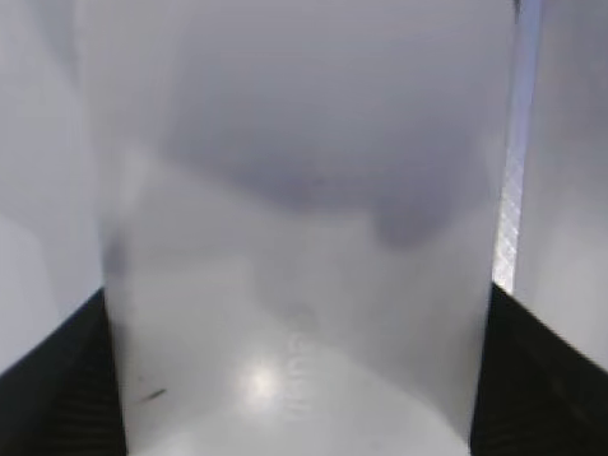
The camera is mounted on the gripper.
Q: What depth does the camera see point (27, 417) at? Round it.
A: 8 centimeters.
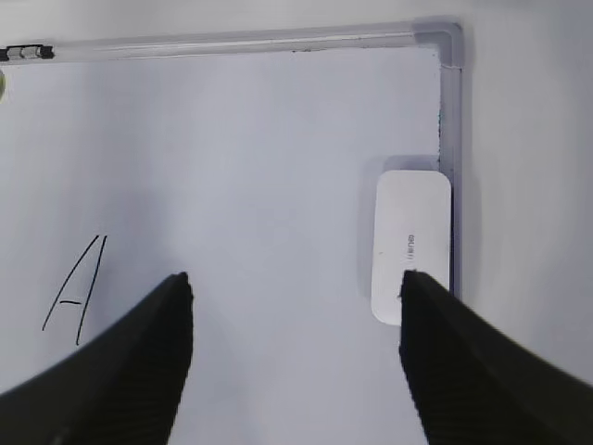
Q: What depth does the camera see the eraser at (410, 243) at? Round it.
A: 39 centimeters.
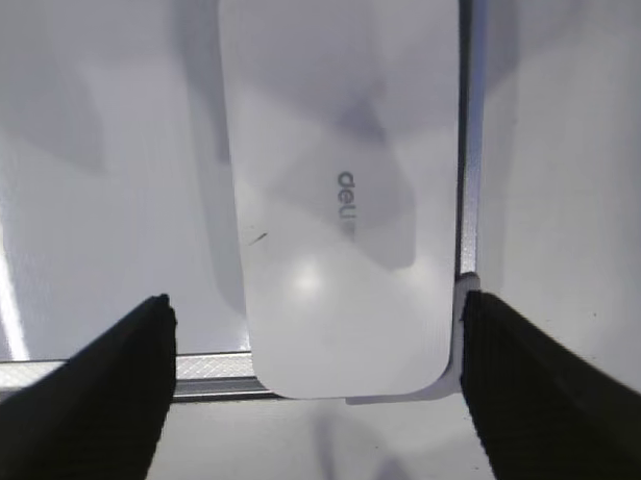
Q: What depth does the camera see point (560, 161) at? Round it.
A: 18 centimeters.
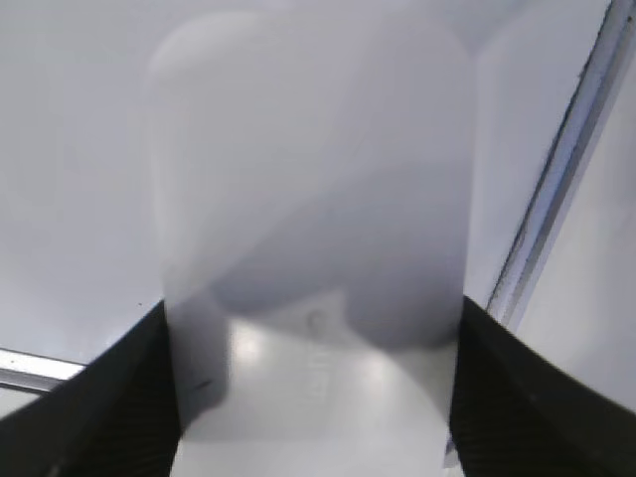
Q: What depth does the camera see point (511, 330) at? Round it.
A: 27 centimeters.
